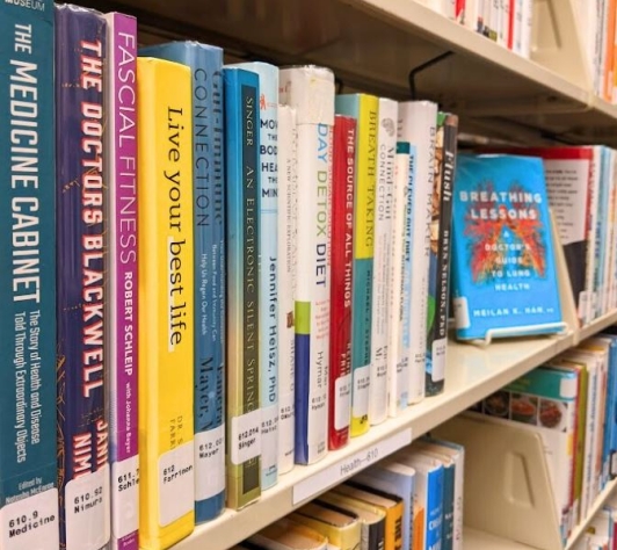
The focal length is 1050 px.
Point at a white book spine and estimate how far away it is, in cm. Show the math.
Pixel: (311, 247)
Edge pixels: (311, 66), (314, 460)
Size in pixels = √((314 - 311)² + (460 - 66)²) = 394 px
Real size ≈ 23.5 cm
Distance = focal length × real size / size in pixels = 1050 × 23.5 / 394 = 62.6 cm
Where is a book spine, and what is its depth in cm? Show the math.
Pixel: (244, 281)
Edge pixels: (240, 69), (244, 504)
Size in pixels = √((244 - 240)² + (504 - 69)²) = 435 px
Real size ≈ 23.7 cm
Distance = focal length × real size / size in pixels = 1050 × 23.7 / 435 = 57.2 cm
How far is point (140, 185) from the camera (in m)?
0.52
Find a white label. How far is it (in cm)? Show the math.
Pixel: (349, 467)
Edge pixels: (292, 497), (411, 433)
Size in pixels = √((411 - 292)² + (497 - 433)²) = 135 px
Real size ≈ 8.5 cm
Distance = focal length × real size / size in pixels = 1050 × 8.5 / 135 = 66.1 cm
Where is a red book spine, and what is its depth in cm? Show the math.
Pixel: (340, 282)
Edge pixels: (338, 447), (345, 117)
Size in pixels = √((345 - 338)² + (447 - 117)²) = 330 px
Real size ≈ 20.6 cm
Distance = focal length × real size / size in pixels = 1050 × 20.6 / 330 = 65.5 cm
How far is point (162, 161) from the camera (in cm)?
52.4
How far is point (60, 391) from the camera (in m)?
0.50
